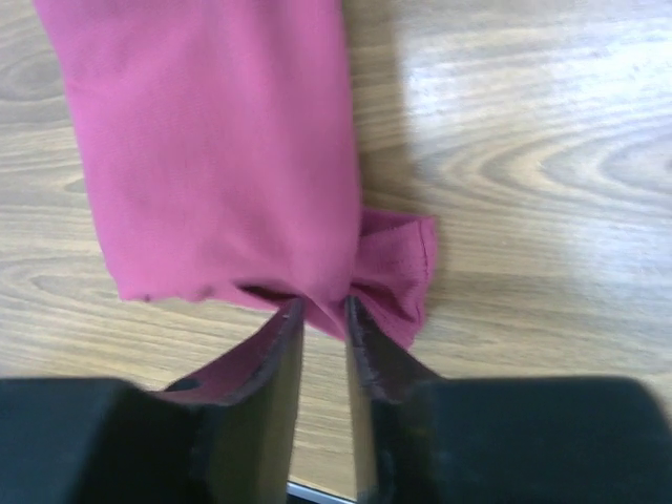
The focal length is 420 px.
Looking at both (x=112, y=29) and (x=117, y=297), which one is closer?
(x=112, y=29)

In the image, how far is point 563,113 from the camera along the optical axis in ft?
0.487

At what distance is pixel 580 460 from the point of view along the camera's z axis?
0.030m

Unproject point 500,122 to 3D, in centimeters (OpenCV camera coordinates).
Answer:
(6.2, -5.1, 15.7)

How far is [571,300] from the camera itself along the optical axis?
16.3 cm

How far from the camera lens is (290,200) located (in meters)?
0.175

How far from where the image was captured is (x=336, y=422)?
0.227m

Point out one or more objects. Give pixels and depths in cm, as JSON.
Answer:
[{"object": "red cloth", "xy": [210, 146], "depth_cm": 19.4}]

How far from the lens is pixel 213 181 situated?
0.645 ft

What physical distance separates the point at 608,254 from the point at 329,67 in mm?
129

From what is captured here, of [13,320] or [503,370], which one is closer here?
[503,370]

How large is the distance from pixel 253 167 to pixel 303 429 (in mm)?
150

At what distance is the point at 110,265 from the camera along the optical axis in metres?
0.240

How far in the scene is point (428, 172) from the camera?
0.173m

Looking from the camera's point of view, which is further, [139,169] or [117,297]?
[117,297]

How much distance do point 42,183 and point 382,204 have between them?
0.236 metres

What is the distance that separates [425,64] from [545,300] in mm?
106

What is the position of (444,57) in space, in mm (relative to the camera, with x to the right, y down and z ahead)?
(41, -76, 159)
